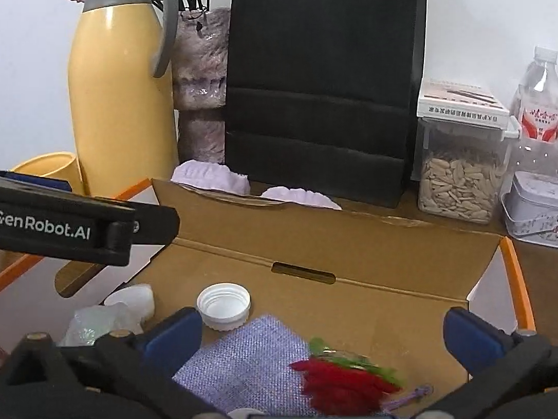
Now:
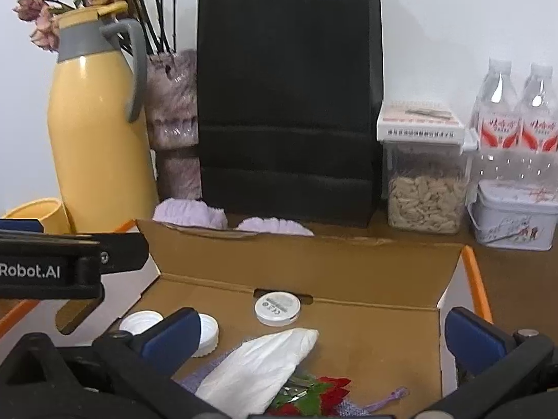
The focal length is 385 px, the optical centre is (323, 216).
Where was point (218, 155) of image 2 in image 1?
[245, 119]
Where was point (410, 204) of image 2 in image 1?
[443, 188]
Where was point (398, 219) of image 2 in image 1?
[429, 202]
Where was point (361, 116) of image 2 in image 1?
[400, 91]
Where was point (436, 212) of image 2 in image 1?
[469, 199]
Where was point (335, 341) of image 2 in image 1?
[356, 326]
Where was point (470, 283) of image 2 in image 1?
[509, 277]
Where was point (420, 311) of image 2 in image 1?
[449, 301]
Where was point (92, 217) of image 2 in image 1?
[106, 174]
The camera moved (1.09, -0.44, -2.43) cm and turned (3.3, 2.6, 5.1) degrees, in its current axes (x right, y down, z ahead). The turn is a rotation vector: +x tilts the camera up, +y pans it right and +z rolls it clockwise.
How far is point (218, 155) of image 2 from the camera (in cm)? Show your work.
Match in image 1: (245, 119)
Lens distortion: small
Without the rotation = (245, 119) rotated by (-3.3, -2.6, -5.1) degrees = (220, 149)
Parallax in y = 149 - 155 = -6 px, too small to triangulate
Estimated depth ≈ 52.7 cm
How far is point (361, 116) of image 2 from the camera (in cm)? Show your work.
Match in image 1: (400, 91)
Lens distortion: too large to triangulate
Estimated depth ≈ 44.5 cm
